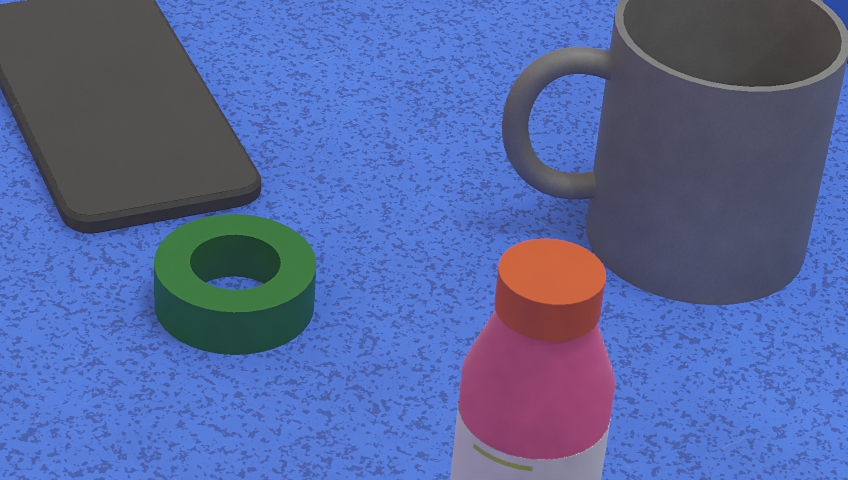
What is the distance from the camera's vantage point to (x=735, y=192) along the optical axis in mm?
772

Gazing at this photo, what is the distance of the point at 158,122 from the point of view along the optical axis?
85.8cm

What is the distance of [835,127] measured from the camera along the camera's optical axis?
0.90 meters

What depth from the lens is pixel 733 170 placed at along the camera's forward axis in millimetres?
766

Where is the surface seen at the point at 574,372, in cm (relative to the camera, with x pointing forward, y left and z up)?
(60.8, -4.2, -3.7)

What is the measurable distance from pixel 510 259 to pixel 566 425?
4.9 cm

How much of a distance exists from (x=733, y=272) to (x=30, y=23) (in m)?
0.32

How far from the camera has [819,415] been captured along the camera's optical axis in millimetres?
756

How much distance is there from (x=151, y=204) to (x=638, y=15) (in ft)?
0.64

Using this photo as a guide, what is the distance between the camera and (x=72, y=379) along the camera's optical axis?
744 millimetres

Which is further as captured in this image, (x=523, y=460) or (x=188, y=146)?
(x=188, y=146)

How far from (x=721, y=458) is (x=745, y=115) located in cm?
11.8

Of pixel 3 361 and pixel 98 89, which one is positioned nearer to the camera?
pixel 3 361

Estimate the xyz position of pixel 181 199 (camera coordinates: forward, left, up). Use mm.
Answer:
(819, 91, 15)

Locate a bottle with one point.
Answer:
(538, 372)

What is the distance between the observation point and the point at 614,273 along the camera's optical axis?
813 millimetres

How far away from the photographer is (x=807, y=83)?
75.3cm

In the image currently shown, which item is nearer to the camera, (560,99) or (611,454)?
(611,454)
